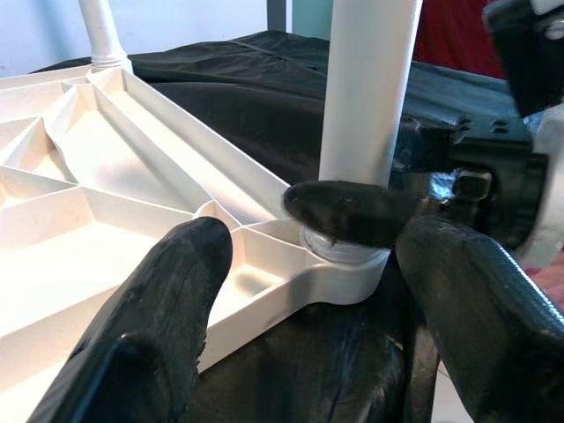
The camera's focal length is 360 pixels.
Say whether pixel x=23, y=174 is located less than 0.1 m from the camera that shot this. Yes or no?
no
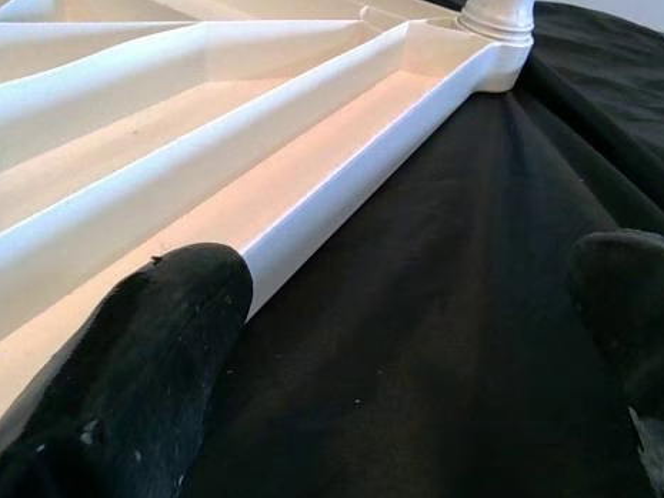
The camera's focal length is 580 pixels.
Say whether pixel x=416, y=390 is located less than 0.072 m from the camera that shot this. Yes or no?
no
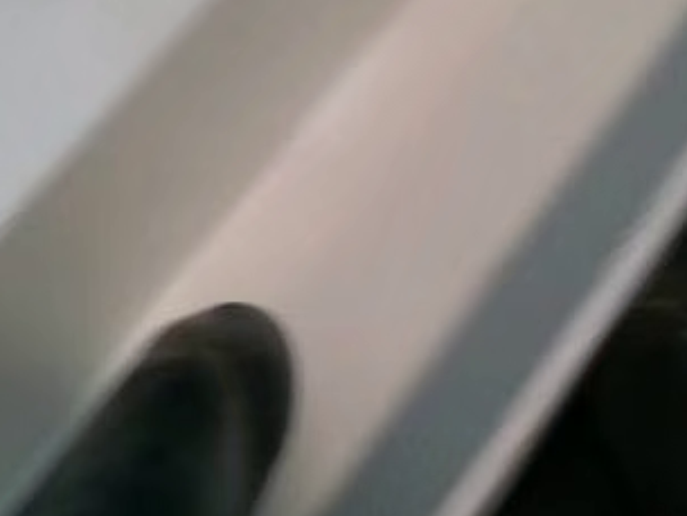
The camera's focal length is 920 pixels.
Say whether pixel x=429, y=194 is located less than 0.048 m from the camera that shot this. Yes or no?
no
